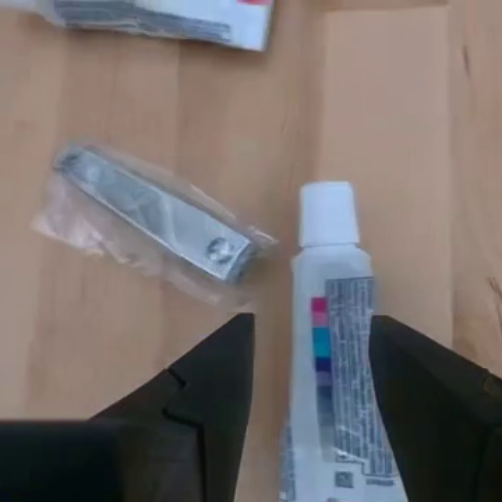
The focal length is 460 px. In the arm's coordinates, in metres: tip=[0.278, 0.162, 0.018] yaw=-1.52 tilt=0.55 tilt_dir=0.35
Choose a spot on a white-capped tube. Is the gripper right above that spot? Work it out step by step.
White-capped tube: pixel (332, 354)
Spot straight below the gripper: (325, 331)
Error right in the image ~ 0.002 m
Error up in the image ~ -0.006 m
Image right, in the arm's axes = (cos(yaw), sin(yaw)) = (cos(-1.52), sin(-1.52)) = (0.051, -0.999)
Image up, in the arm's axes = (-sin(yaw), cos(yaw)) = (0.999, 0.051)
Move = error right * image right + error up * image up = 0.002 * (0.051, -0.999) + (-0.006) * (0.999, 0.051) = (-0.006, -0.002) m
Target = tip + move = (0.278, 0.162) + (-0.006, -0.002) = (0.272, 0.160) m
Length of the move = sqrt((-0.006)**2 + (-0.002)**2) = 0.006 m
Lined up (within 0.02 m)? 0.006 < 0.02, so yes
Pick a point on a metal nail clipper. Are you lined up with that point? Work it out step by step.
Metal nail clipper: pixel (156, 222)
Spot straight below the gripper: (325, 331)
Error right in the image ~ -0.050 m
Error up in the image ~ 0.033 m
Image right, in the arm's axes = (cos(yaw), sin(yaw)) = (cos(-1.52), sin(-1.52)) = (0.051, -0.999)
Image up, in the arm's axes = (-sin(yaw), cos(yaw)) = (0.999, 0.051)
Move = error right * image right + error up * image up = -0.050 * (0.051, -0.999) + 0.033 * (0.999, 0.051) = (0.030, 0.052) m
Target = tip + move = (0.278, 0.162) + (0.030, 0.052) = (0.308, 0.214) m
Length of the move = sqrt(0.030**2 + 0.052**2) = 0.060 m
Lined up (within 0.02 m)? 0.060 >= 0.02, so no
